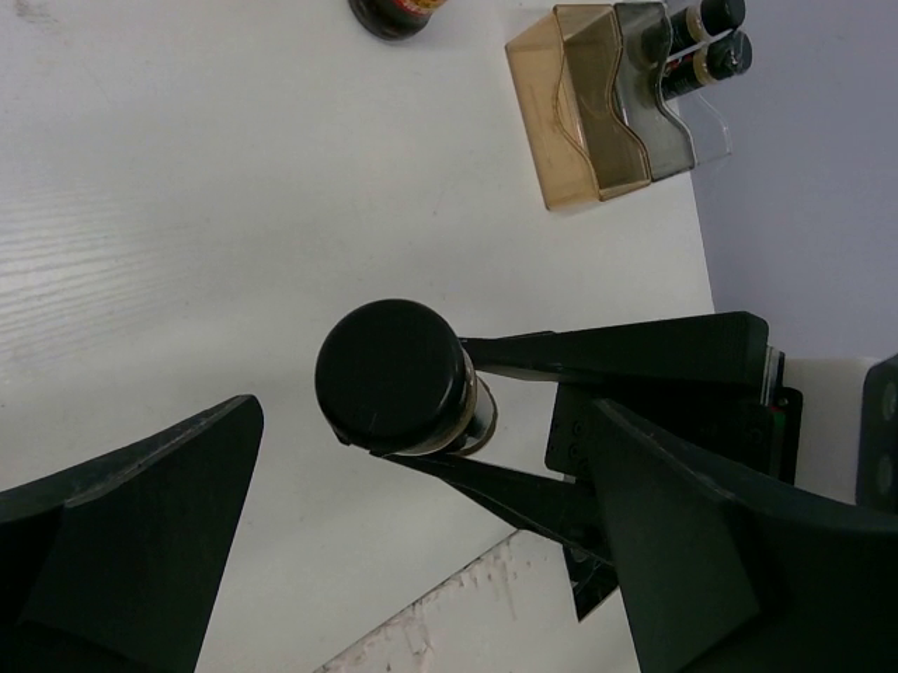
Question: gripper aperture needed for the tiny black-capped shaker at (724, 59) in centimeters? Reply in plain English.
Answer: I'd say 3.6 cm.

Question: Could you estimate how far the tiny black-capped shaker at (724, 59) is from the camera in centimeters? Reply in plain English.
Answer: Estimated at 51.2 cm.

